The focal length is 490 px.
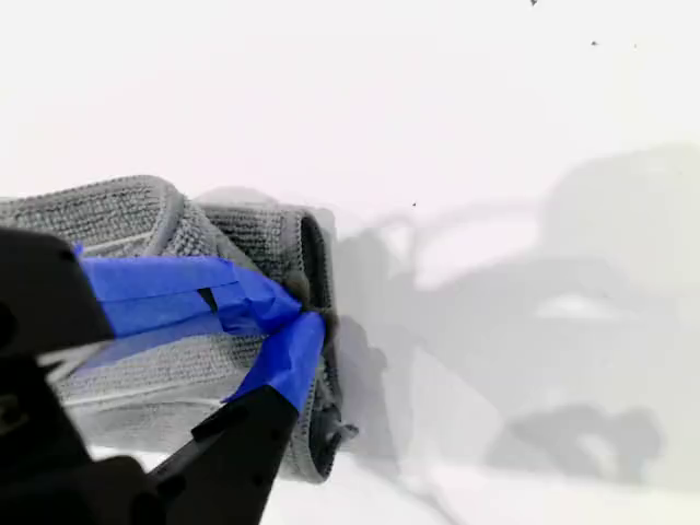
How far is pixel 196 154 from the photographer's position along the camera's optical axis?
0.169 meters

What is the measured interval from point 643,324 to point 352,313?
9.1cm

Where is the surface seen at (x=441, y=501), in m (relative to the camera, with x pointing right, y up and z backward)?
(0.032, -0.087, -0.180)

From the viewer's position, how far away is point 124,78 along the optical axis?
166 millimetres

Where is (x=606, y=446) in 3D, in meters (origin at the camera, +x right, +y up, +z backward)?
(0.081, -0.059, -0.159)

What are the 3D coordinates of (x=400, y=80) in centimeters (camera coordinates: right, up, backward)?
(1.4, 5.4, -14.8)

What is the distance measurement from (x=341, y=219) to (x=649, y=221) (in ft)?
0.302

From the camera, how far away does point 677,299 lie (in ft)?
0.483

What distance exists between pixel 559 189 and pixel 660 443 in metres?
0.086

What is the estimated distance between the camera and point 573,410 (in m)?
0.160

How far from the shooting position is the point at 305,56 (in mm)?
152

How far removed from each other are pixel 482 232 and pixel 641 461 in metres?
0.088

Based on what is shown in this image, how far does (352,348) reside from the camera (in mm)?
173

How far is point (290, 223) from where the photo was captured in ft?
0.479

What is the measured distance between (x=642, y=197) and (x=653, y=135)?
17 mm

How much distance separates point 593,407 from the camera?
158 millimetres

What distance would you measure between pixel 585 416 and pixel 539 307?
0.126ft

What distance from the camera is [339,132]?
15.6 cm
